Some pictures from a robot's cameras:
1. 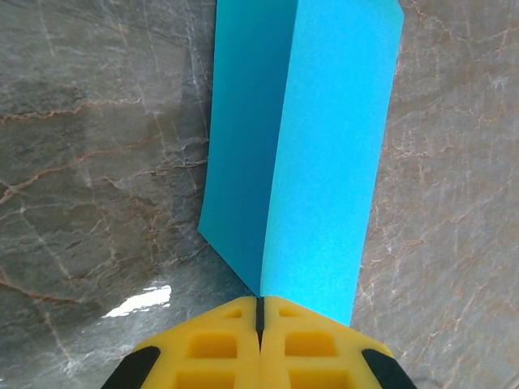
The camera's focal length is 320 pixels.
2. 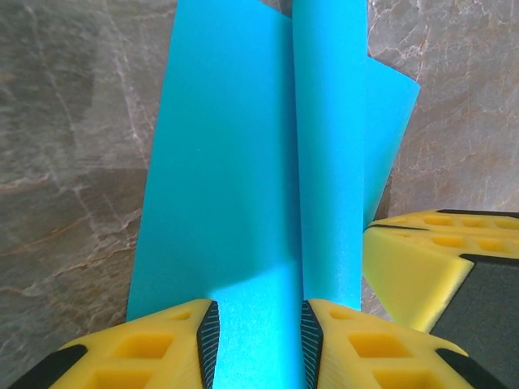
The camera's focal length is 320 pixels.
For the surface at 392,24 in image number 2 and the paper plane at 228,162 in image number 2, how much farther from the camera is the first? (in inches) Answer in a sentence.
Depth difference is 0.8 in.
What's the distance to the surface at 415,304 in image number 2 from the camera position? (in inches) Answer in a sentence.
The surface at 415,304 in image number 2 sits about 4.1 in away.
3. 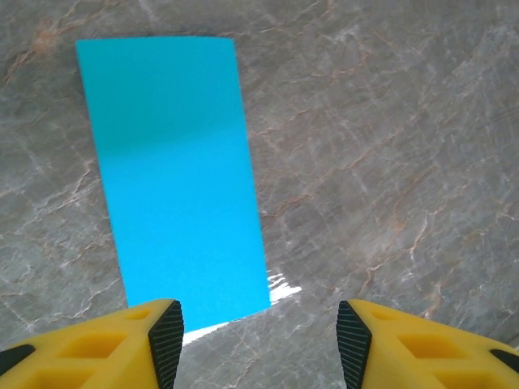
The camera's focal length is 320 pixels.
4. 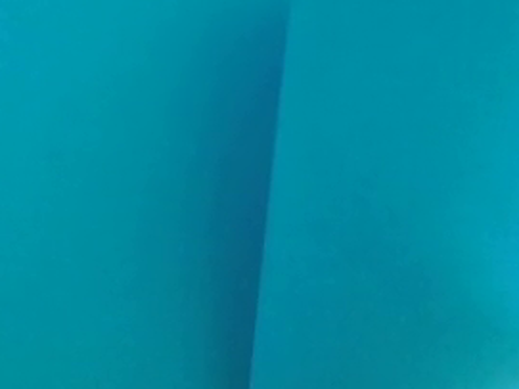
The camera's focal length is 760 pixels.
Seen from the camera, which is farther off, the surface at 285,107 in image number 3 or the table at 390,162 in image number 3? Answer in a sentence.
The table at 390,162 in image number 3 sits farther back.
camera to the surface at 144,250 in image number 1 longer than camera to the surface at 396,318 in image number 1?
No
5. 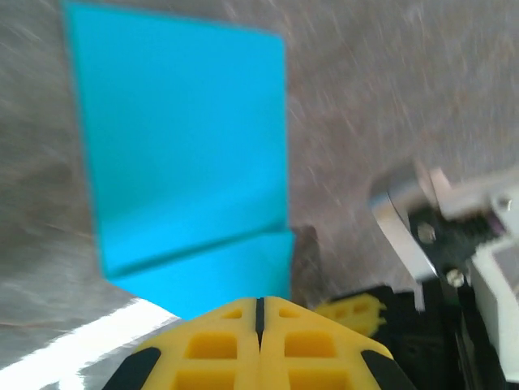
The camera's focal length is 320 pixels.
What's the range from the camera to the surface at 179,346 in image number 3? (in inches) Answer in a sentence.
The depth is 3.6 in.
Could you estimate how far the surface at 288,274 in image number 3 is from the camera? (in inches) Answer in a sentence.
That's 9.5 in.
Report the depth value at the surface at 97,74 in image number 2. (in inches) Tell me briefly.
Estimated at 2.4 in.
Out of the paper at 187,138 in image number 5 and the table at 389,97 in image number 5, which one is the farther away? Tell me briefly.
The table.
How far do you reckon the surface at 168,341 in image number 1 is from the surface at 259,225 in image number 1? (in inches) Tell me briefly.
approx 1.5 in
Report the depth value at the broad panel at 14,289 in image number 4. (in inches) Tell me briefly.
Depth: 2.3 in.
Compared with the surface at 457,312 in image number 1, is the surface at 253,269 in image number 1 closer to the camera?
Yes
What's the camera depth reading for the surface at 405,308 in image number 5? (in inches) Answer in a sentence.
I'd say 5.9 in.
